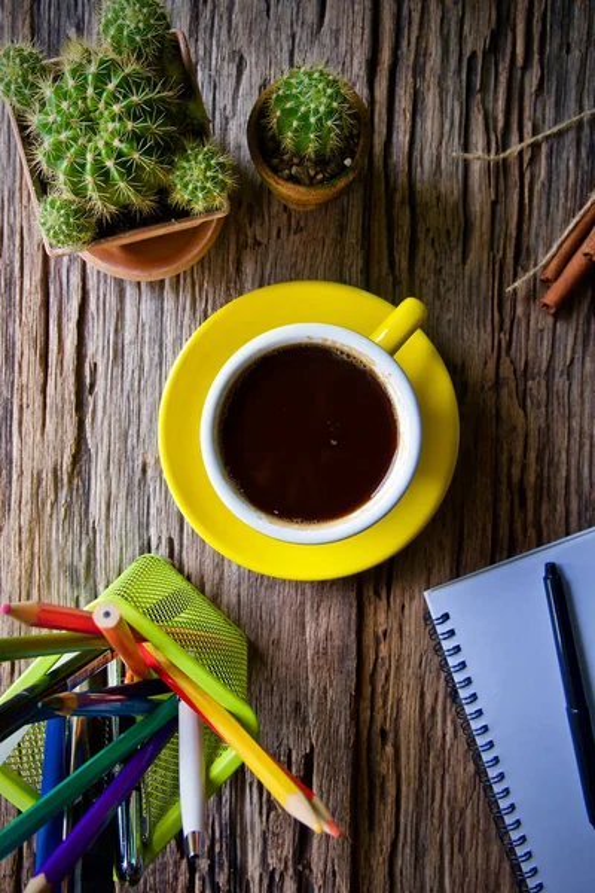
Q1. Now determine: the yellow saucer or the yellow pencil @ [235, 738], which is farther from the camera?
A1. the yellow saucer

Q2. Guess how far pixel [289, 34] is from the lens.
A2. 65.9 cm

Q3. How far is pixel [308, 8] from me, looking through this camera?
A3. 65.9 cm

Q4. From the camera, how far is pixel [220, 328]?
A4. 61.8 cm

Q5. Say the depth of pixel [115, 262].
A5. 62.6 cm

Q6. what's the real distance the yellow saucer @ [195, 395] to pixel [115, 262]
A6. 7.8 cm

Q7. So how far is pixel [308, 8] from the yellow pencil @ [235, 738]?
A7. 38.3 cm

